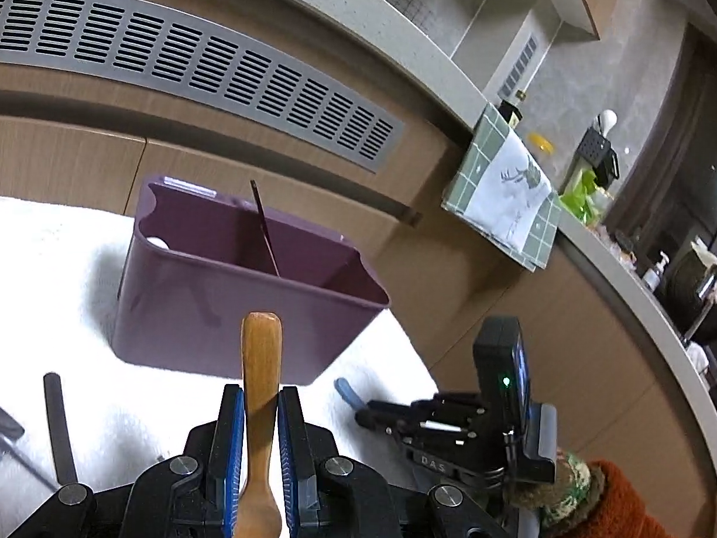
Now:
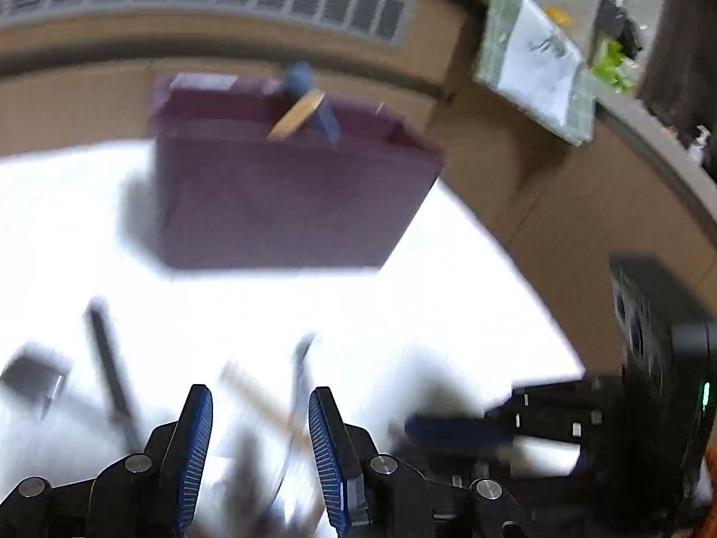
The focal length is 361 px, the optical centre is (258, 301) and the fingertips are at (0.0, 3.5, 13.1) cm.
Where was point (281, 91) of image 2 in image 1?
[258, 211]
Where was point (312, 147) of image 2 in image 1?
[273, 279]
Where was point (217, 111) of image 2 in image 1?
[195, 216]
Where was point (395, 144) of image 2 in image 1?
[350, 276]
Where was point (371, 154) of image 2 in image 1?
[324, 291]
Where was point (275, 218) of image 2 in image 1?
[226, 330]
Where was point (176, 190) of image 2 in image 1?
[143, 286]
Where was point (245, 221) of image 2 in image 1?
[199, 328]
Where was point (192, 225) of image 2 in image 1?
[150, 322]
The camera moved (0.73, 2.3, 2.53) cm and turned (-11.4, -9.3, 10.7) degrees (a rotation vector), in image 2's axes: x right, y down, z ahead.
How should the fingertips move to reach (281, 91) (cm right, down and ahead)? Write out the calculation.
Match in image 1: (258, 211)
Lens distortion: too large to triangulate
Depth by eye ≈ 21.2 cm
Right of the camera ≈ 1.6 cm
Down from the camera ≈ -14.0 cm
From the fingertips = (right, down, depth) - fingertips = (1.6, -14.0, 21.2) - (0.0, 3.5, 13.1) = (1.6, -17.5, 8.1) cm
Between the fingers? no
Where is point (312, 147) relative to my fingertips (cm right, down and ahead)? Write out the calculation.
Match in image 1: (273, 279)
Lens distortion: too large to triangulate
Depth by eye ≈ 17.0 cm
Right of the camera ≈ 2.8 cm
Down from the camera ≈ -7.8 cm
From the fingertips = (right, down, depth) - fingertips = (2.8, -7.8, 17.0) - (0.0, 3.5, 13.1) = (2.8, -11.3, 3.9) cm
Between the fingers? no
